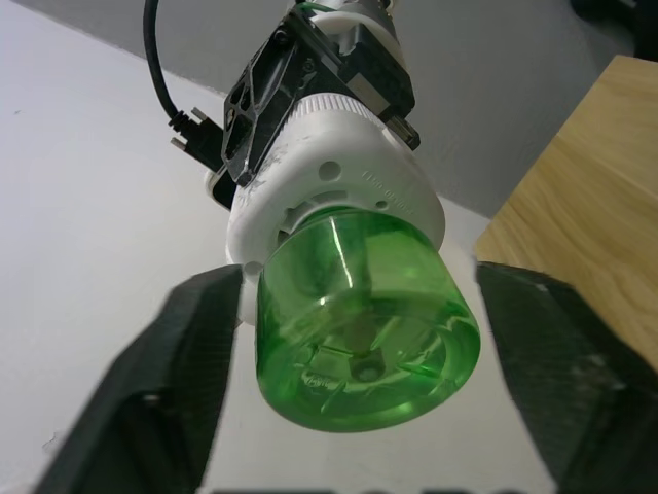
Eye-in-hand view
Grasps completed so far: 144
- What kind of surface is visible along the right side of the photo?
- A light wood-grain surface
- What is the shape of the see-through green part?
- Rounded, like a short cup
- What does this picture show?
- A white device with a translucent green container-like part and black fittings is seen up close, with blurry dark gripper fingers on either side.
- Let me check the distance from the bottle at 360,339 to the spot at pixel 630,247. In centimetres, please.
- The estimated distance from the spot at pixel 630,247 to the bottle at 360,339 is 39.3 cm.
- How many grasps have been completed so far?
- So far, 144 grasps have been completed.
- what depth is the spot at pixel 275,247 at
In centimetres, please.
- Along the camera's viewing axis, the spot at pixel 275,247 is 11.1 cm out.
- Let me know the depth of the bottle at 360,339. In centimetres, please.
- From the viewpoint of this photo, the bottle at 360,339 is 8.3 cm away.
